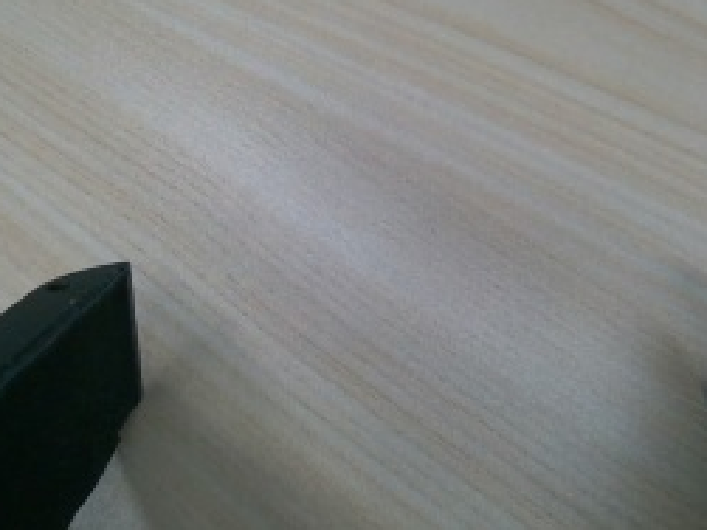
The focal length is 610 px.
Estimate how far point (559, 353) lies from point (277, 252) in the physical scene.
1) 5.1 centimetres 2) 7.6 centimetres
Answer: 1
Quick one: depth of point (277, 252)?
1) 11.0 centimetres 2) 21.6 centimetres
Answer: 1
Along the viewing direction, how far away is point (367, 308)?
1) 16.6 centimetres 2) 6.6 centimetres 3) 10.4 centimetres
Answer: 3
Please tell me the depth of point (663, 74) as seen from the camera.
1) 2.5 centimetres 2) 12.5 centimetres 3) 4.2 centimetres 4) 7.3 centimetres
Answer: 2
Is point (40, 133) out past 6 centimetres from the camera?
1) No 2) Yes
Answer: 2
So how far away from us is point (370, 291) in this picture?
1) 10.6 centimetres 2) 5.0 centimetres 3) 2.3 centimetres
Answer: 1
What's the distance to point (559, 353) from the camera position?
1) 14.8 centimetres 2) 10.0 centimetres 3) 6.8 centimetres
Answer: 2
From the viewpoint of this shot, is point (184, 522) under 4 centimetres away?
1) No 2) Yes
Answer: 1
